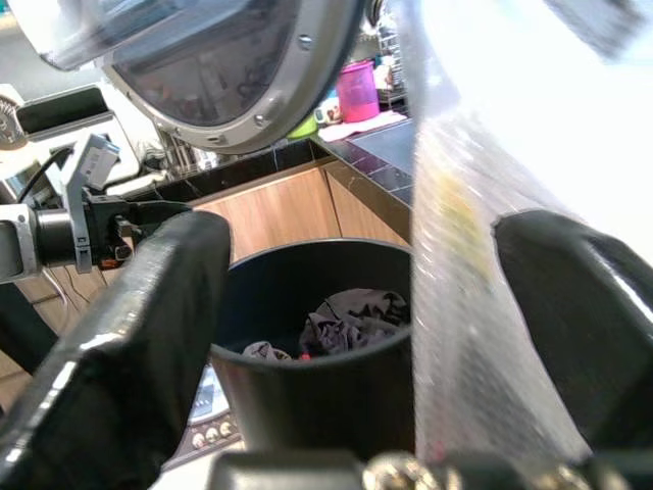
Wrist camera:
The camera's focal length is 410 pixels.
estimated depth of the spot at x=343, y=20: 10.6 inches.
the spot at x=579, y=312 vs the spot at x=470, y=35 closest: The spot at x=579, y=312.
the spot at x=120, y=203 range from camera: 13.8 inches.
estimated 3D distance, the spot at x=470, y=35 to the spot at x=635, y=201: 4.8 inches.
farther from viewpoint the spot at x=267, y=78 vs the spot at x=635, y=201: The spot at x=267, y=78.
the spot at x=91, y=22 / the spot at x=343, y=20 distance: 7.6 inches.
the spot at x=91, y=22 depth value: 12.1 inches.
